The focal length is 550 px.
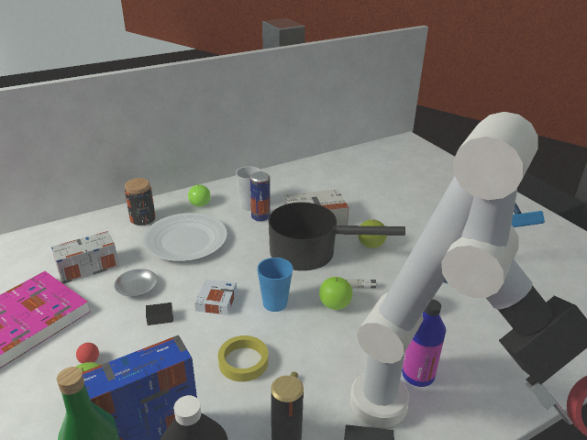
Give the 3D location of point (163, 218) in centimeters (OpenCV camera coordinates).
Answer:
(-35.3, -0.4, 148.8)

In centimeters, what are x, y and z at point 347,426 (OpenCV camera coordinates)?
(9.1, 34.9, 92.2)

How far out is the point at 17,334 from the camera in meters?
1.107

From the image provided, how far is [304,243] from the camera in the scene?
129.1 centimetres

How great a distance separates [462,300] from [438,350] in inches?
11.35

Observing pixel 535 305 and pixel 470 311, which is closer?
pixel 535 305

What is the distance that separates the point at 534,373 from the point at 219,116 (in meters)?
1.145

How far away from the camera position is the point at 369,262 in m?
1.372

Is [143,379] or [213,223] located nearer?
[143,379]

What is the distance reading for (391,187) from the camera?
5.537ft

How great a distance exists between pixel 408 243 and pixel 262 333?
1.631 ft

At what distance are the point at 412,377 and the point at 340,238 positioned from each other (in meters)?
0.492

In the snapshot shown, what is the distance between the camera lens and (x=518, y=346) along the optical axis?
0.733 metres

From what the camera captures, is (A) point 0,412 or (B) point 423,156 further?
(B) point 423,156

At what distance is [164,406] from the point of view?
863 millimetres

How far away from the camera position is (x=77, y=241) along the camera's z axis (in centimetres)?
130.9

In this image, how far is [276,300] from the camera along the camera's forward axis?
3.914 feet
